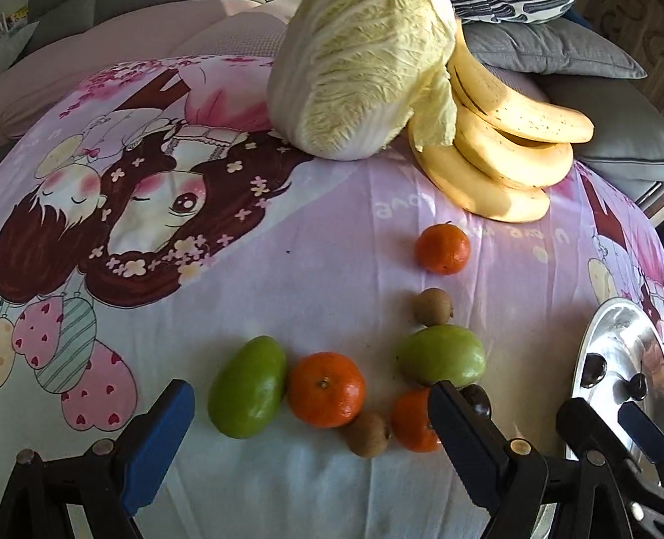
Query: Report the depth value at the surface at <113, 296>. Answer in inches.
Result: Roughly 6.8in.
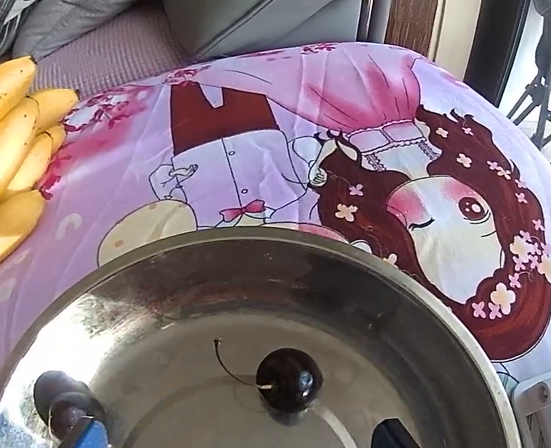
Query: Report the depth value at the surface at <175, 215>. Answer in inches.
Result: Roughly 8.8in.
